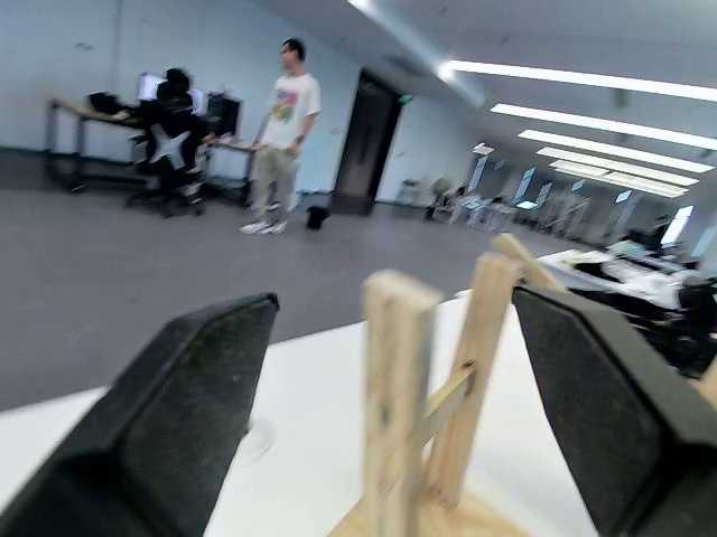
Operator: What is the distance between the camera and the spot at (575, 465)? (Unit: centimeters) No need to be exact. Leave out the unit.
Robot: 7
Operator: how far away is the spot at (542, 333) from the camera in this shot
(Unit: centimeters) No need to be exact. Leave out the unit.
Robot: 8
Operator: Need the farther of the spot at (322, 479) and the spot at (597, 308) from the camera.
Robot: spot at (322, 479)
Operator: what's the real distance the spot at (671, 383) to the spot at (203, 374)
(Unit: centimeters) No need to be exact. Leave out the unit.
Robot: 8
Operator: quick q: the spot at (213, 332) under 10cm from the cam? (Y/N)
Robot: Y
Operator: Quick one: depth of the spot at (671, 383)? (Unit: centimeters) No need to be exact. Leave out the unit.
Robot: 6
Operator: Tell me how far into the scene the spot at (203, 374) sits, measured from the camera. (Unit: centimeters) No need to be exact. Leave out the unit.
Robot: 7
